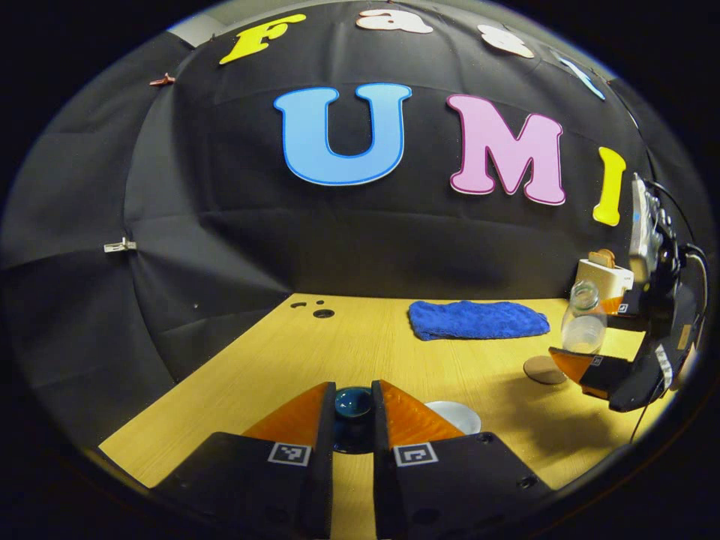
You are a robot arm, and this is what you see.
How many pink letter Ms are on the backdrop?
Just one
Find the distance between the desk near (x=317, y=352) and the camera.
409 mm.
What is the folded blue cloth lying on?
The wooden table
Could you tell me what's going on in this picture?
A fisheye view shows a gripper holding a small dark teal cup over a wooden table, with another gripper holding a clear bottle on the right and large colourful letters on a black curtain behind.
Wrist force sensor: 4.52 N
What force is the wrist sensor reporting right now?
4.52 N
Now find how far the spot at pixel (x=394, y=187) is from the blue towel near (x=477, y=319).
387 mm.
